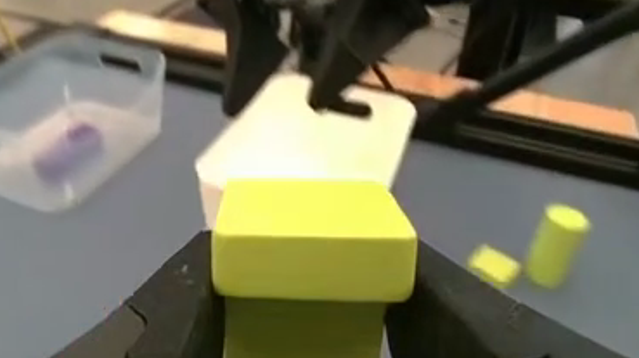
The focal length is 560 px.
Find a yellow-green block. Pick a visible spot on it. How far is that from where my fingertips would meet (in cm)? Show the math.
Where the fingertips would meet: at (300, 267), depth ≈ 11.0 cm
Yellow-green block: at (316, 239), depth ≈ 8.4 cm
Ahead = object depth - fingertip depth = 8.4 - 11.0 = -2.6 cm
Right of the fingertips ≈ 0.0 cm
Down from the fingertips ≈ -0.9 cm
Distance = sqrt(ahead^2 + right^2 + down^2) = sqrt((-2.6)^2 + 0.0^2 + (-0.9)^2) = 2.8 cm
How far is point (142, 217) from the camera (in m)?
0.490
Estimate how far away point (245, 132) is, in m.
0.467
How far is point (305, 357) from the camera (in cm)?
9.5
